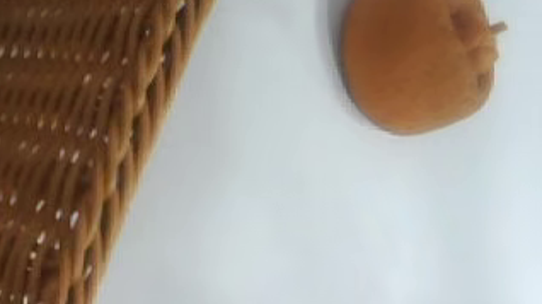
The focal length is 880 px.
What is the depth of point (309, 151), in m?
0.42
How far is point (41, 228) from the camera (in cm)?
22.9
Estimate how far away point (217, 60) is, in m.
0.38
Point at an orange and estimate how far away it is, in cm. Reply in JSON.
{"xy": [418, 46], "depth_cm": 40.1}
